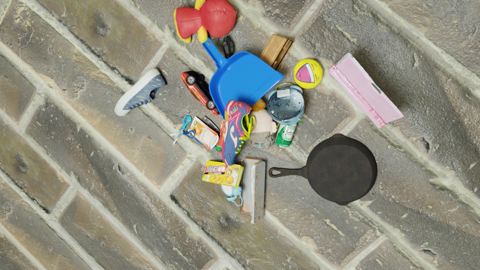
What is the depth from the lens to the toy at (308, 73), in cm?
109.5
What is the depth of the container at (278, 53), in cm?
110.3
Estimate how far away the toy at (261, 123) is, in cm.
115.5
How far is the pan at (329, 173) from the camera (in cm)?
114.4
